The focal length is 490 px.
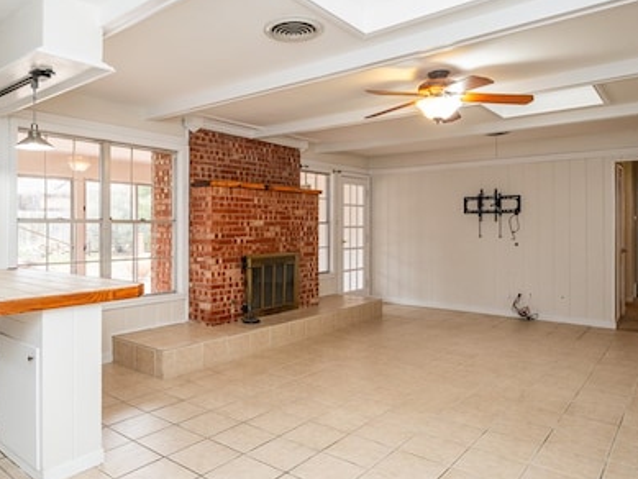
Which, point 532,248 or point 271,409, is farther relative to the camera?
point 532,248

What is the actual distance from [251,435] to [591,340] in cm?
465

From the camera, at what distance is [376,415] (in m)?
3.50

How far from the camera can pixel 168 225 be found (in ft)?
17.5

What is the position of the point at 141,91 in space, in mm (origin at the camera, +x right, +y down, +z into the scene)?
(-1633, -1364, 4316)

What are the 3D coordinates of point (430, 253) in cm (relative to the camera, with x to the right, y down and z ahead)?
(178, 22, 824)

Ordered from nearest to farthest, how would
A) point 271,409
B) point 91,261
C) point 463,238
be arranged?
point 271,409 < point 91,261 < point 463,238

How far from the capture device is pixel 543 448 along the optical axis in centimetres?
311

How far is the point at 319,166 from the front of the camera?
754 cm

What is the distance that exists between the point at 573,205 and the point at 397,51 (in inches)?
193

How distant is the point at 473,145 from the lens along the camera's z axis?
24.6 feet

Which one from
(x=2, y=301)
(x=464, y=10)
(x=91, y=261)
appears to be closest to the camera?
(x=2, y=301)

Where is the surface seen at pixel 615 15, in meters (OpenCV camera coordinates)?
(1.70, -1.30, 3.00)

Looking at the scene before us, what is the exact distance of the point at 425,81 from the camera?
402 cm

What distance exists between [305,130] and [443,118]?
2084 mm

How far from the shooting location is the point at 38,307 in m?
2.25

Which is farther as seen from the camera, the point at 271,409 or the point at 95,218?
the point at 95,218

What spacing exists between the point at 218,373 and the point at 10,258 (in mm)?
2058

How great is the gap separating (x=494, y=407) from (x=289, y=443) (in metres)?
1.64

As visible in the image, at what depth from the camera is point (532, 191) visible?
24.1ft

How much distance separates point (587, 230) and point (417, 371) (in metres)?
3.79

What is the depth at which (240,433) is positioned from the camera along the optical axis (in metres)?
3.11
